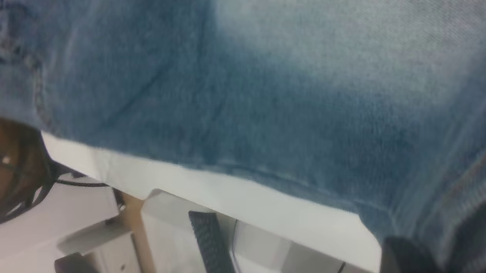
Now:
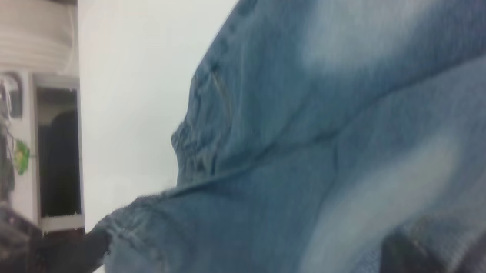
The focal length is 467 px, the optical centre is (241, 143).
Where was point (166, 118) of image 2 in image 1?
out of view
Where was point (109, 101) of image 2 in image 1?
out of view
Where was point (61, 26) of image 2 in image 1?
out of view
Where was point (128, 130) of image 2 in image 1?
out of view
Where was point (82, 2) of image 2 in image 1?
out of view
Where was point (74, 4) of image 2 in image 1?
out of view
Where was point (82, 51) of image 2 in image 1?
out of view
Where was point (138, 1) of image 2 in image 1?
out of view
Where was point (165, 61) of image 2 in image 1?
out of view
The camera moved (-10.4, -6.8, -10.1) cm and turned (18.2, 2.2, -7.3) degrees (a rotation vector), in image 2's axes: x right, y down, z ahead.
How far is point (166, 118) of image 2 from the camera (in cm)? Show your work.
In image 1: out of view, so can't triangulate
Depth ≈ 64.2 cm
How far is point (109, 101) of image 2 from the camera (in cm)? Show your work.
In image 1: out of view, so can't triangulate
Depth ≈ 79.0 cm
